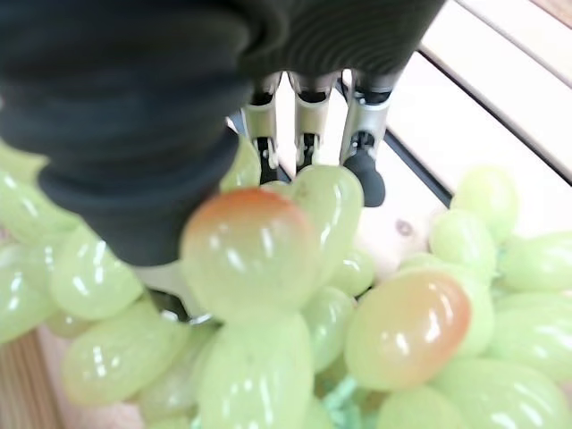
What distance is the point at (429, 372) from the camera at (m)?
0.078 meters or so.
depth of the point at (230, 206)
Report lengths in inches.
Around 2.5 inches.
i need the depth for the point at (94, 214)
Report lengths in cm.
Roughly 5.6 centimeters from the viewpoint.
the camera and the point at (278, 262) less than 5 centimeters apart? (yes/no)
No
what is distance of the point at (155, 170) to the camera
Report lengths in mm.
Depth: 54 millimeters.
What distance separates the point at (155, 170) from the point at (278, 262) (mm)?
Approximately 32 millimeters.
